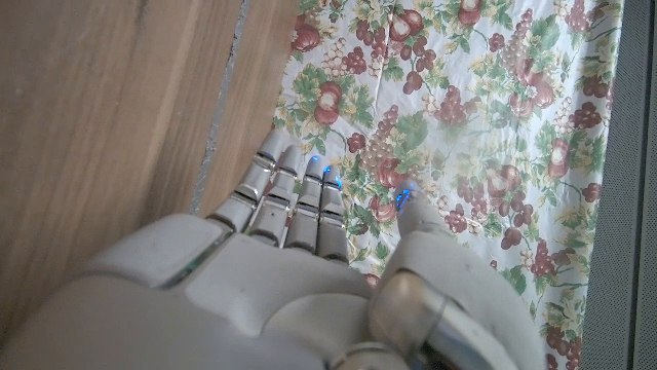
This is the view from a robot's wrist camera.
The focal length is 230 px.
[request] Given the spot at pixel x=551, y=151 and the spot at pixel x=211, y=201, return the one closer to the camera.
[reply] the spot at pixel x=211, y=201
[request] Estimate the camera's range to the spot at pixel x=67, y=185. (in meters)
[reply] about 0.109 metres
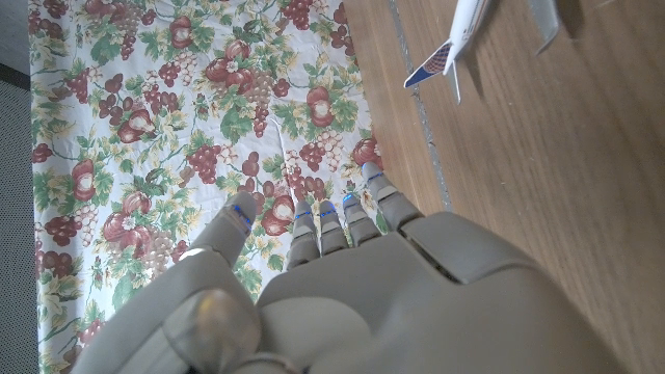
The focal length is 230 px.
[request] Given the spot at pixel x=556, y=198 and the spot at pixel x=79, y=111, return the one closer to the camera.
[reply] the spot at pixel x=556, y=198
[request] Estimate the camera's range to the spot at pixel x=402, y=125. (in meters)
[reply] about 0.350 metres
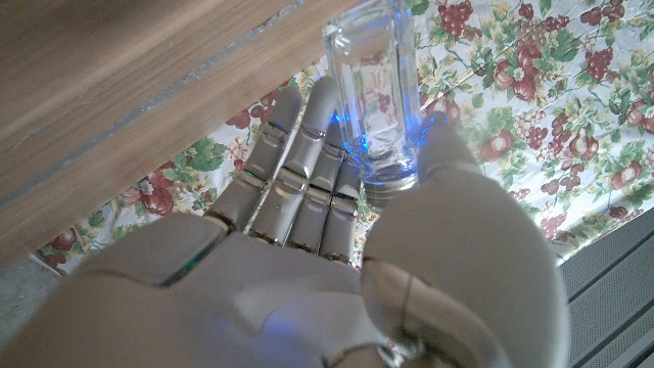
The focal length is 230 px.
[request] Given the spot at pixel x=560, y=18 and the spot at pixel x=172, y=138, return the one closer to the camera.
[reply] the spot at pixel x=172, y=138
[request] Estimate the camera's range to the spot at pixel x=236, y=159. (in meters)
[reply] about 0.520 metres
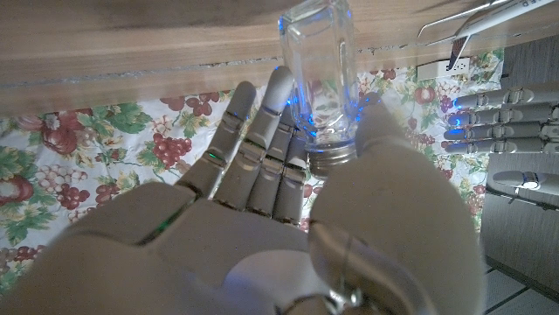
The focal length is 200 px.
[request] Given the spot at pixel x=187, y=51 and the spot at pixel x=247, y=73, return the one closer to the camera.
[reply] the spot at pixel x=187, y=51
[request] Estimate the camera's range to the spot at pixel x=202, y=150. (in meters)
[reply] about 0.511 metres
